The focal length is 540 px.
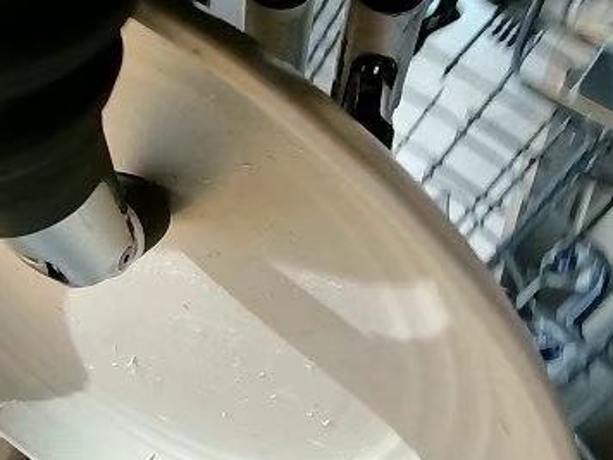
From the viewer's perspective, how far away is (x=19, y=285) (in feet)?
0.558

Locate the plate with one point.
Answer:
[255,390]

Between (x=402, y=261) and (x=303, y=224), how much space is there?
0.021 m

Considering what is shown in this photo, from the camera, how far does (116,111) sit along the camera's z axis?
11.4 centimetres

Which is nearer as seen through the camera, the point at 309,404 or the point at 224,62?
the point at 224,62

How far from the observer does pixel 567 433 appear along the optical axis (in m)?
0.104

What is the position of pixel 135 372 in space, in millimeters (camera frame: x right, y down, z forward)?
(-59, 50, 181)

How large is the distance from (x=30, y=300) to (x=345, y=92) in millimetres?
128

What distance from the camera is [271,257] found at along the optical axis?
0.439 feet

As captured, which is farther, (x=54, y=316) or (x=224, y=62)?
(x=54, y=316)

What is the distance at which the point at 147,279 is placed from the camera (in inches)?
6.04

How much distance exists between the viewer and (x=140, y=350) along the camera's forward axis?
0.174 meters

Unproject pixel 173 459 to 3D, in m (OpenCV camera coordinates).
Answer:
(-0.051, 0.088, 0.201)

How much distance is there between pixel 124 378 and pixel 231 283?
68 mm

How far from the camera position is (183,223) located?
0.440 feet

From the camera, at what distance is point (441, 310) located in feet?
0.370

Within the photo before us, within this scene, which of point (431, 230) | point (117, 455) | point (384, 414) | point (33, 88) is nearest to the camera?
point (33, 88)
